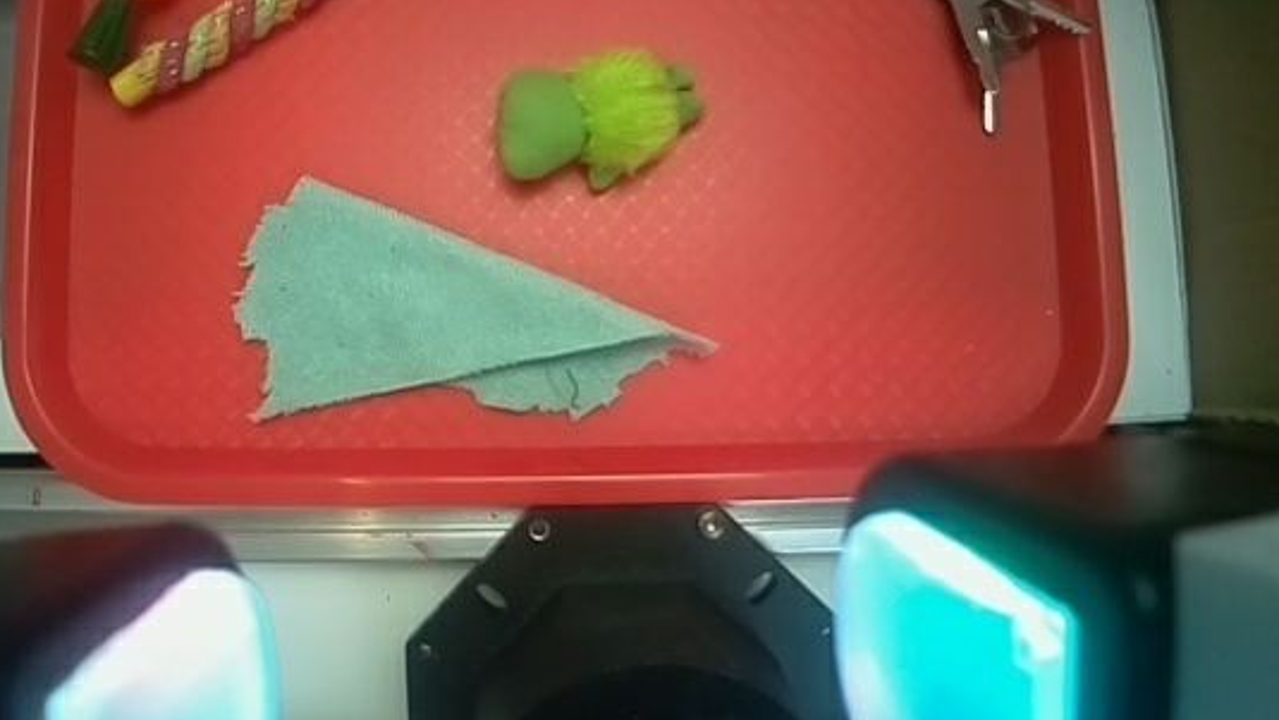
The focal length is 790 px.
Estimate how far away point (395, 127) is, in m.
0.298
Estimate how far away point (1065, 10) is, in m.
0.292
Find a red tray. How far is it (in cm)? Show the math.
Position in the image: (904, 283)
Edge pixels: (15, 106), (1105, 106)
Apparent size = 1105 - 15 = 1090 px
Physical size ≈ 41.0 cm
Depth = focal length × physical size / apparent size = 790 × 41.0 / 1090 = 29.7 cm
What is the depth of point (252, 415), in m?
0.288
